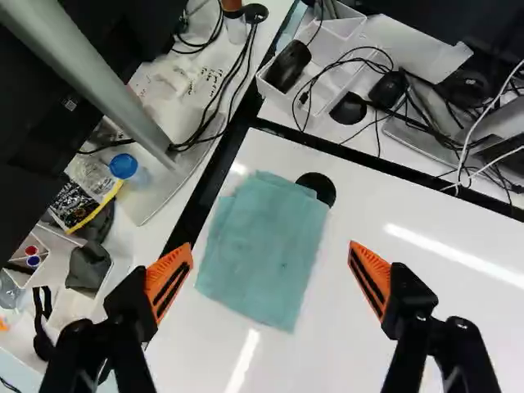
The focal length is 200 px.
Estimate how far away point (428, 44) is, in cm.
35.8
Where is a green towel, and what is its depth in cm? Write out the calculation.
Location: (266, 227)
Opposite edges: (241, 313), (282, 177)
Size in pixels = sqrt((282 - 241)^2 + (313 - 177)^2) = 142 px
Actual size ≈ 25.7 cm
Distance from the camera = focal length * actual size / size in pixels = 200 * 25.7 / 142 = 36.2 cm
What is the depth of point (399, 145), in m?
0.414
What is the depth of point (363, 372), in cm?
32.2
